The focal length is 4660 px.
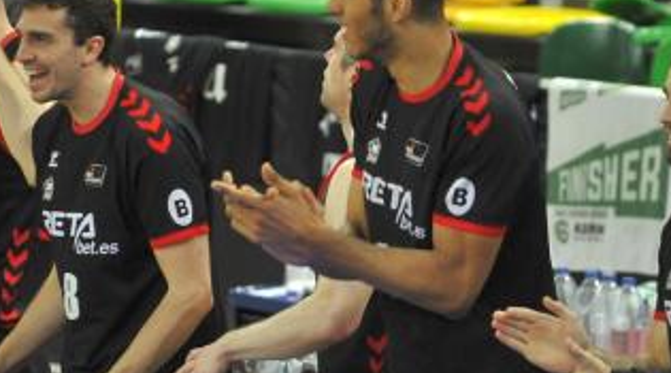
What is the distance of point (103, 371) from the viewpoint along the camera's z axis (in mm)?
10087

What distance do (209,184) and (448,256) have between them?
1169 mm

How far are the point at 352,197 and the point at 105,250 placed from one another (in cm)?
56

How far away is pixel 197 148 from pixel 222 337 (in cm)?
94

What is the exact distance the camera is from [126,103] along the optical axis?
10.1 metres

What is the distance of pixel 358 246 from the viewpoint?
346 inches

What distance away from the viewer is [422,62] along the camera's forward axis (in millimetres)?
9358

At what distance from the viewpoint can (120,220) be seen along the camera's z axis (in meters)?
9.98

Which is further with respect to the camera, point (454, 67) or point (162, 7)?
point (162, 7)

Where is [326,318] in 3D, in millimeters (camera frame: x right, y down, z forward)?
(-18, 272, 9609)

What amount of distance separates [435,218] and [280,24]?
10707 millimetres

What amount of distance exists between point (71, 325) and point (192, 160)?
47 centimetres

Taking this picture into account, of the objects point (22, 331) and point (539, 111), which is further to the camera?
point (539, 111)

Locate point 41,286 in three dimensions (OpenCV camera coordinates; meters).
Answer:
(-0.68, 0.23, 10.74)

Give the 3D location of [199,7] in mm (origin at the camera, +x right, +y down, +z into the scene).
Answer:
(-591, -776, 20238)

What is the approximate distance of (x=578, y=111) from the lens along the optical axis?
14081mm

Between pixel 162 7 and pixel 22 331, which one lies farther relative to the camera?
pixel 162 7

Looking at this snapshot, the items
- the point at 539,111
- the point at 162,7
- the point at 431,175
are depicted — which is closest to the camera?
the point at 431,175

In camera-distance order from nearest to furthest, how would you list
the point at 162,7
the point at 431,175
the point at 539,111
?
the point at 431,175 → the point at 539,111 → the point at 162,7

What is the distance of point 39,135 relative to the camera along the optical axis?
1034 centimetres

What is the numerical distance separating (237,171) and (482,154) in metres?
6.55

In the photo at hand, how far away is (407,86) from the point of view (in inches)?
370

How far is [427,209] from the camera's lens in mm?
9274
